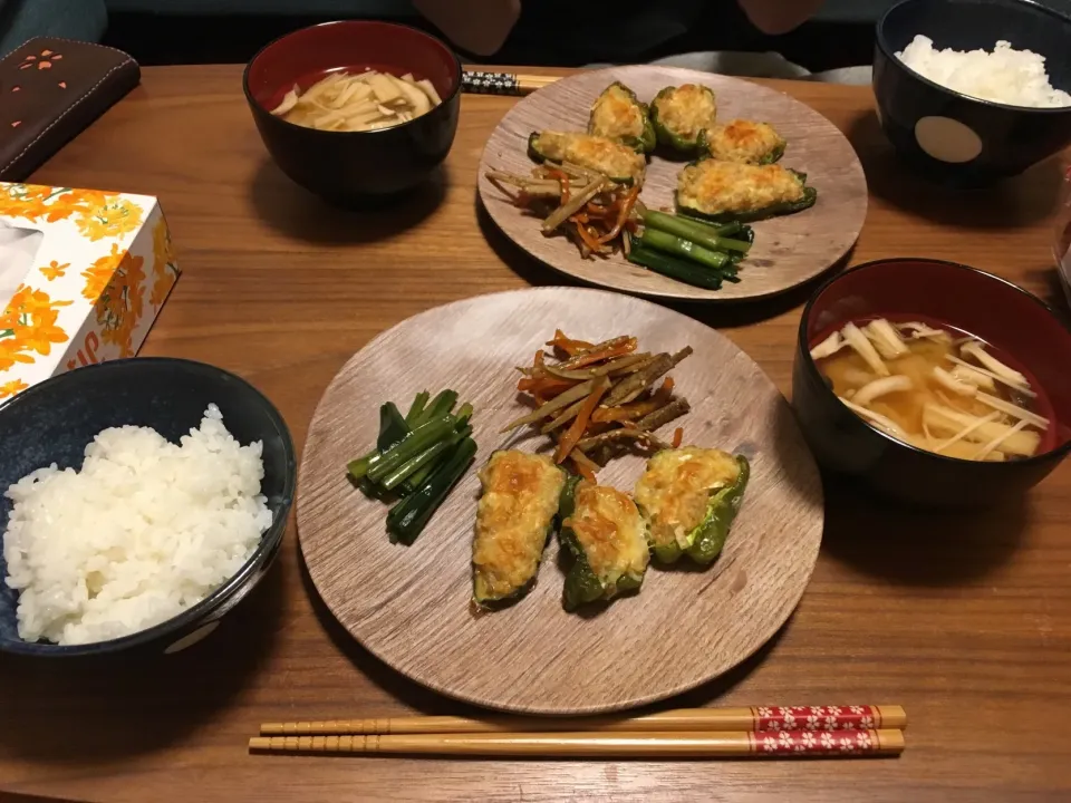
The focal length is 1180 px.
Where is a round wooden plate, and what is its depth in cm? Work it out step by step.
Position in the image: (538, 627)
Opposite edges: (301, 489), (814, 547)
Size in the image = √((814 - 301)² + (547 - 489)²) = 516 px
Real size ≈ 21.5 cm
Depth = focal length × real size / size in the image = 1180 × 21.5 / 516 = 49.2 cm
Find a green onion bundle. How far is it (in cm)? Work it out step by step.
Position in the image: (416, 460)
Opposite edges: (387, 531), (451, 390)
Size in the image = √((451 - 387)² + (531 - 390)²) = 155 px
Real size ≈ 6.7 cm
Depth = focal length × real size / size in the image = 1180 × 6.7 / 155 = 51.0 cm
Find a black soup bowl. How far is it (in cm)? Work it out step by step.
Position in the image: (355, 150)
Opposite edges: (245, 92), (455, 123)
Size in the image = √((455 - 245)² + (123 - 92)²) = 212 px
Real size ≈ 11.4 cm
Depth = focal length × real size / size in the image = 1180 × 11.4 / 212 = 63.5 cm
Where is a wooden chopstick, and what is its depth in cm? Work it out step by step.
Position in the image: (601, 743)
Opposite edges: (249, 743), (900, 743)
Size in the image = 900 - 249 = 651 px
Real size ≈ 24.7 cm
Depth = focal length × real size / size in the image = 1180 × 24.7 / 651 = 44.8 cm
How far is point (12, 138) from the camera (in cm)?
65.9
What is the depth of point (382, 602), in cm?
47.2
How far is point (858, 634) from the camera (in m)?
0.49
